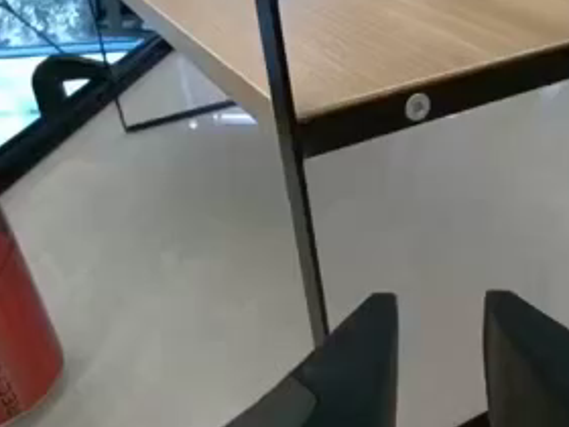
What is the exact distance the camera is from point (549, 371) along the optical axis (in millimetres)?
72

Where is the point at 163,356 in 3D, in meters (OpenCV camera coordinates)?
(-0.055, 0.067, 0.314)

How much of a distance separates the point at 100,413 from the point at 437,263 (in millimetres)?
178

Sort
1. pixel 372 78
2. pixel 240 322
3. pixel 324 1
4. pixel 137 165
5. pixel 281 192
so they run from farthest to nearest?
1. pixel 137 165
2. pixel 281 192
3. pixel 240 322
4. pixel 324 1
5. pixel 372 78

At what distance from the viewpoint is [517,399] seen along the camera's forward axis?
79mm

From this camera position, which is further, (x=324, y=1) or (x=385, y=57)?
(x=324, y=1)

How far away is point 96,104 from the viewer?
0.61 metres

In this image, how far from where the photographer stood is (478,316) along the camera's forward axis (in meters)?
0.30

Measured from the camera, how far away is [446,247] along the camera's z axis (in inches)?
13.97

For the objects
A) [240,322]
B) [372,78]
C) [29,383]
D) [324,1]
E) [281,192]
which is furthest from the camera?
[281,192]

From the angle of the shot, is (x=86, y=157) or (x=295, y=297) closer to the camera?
(x=295, y=297)

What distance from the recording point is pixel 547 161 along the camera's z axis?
42.0 centimetres

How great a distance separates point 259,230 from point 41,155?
23.0 cm

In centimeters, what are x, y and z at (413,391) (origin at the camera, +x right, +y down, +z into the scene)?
(5.4, 7.4, 27.0)

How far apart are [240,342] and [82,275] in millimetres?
117

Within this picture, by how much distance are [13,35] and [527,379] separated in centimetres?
368.3

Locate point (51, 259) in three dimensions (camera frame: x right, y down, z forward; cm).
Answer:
(-13.4, 2.7, 40.2)

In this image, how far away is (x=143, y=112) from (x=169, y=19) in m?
0.33

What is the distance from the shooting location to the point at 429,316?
30.8 centimetres

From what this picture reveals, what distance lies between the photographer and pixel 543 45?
0.18 metres

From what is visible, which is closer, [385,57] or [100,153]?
[385,57]

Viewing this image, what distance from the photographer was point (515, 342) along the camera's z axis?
82 mm

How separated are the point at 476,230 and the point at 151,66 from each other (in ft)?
1.45
